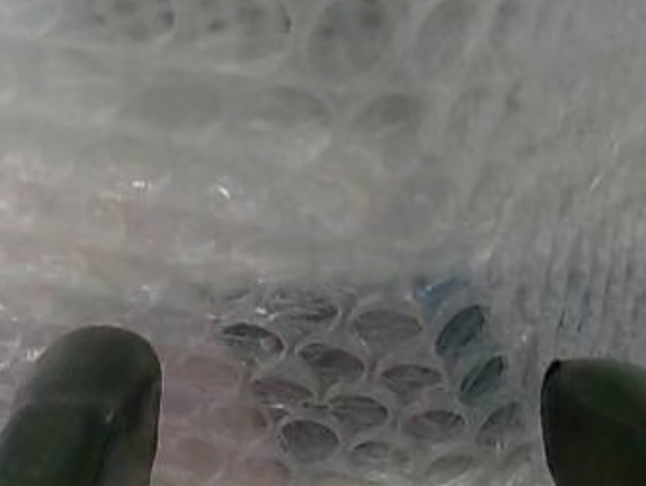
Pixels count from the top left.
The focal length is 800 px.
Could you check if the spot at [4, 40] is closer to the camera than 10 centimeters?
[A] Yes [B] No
A

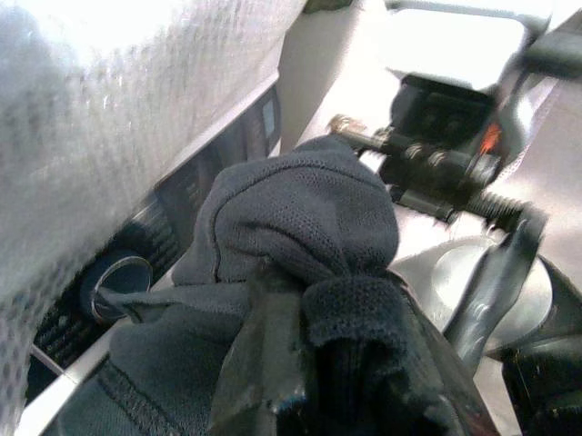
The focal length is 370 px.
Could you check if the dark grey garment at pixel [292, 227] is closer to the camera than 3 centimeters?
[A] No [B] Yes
A

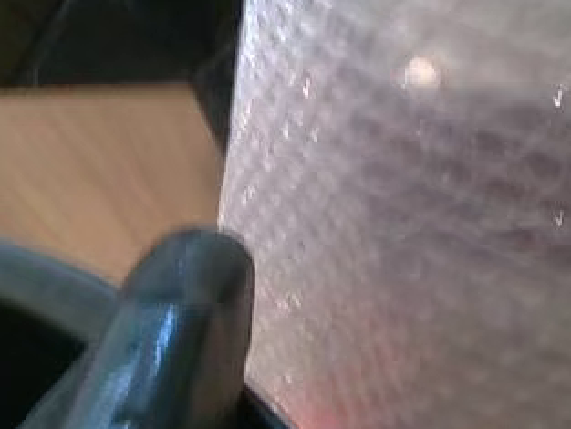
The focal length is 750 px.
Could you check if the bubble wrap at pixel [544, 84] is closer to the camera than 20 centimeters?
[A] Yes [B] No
A

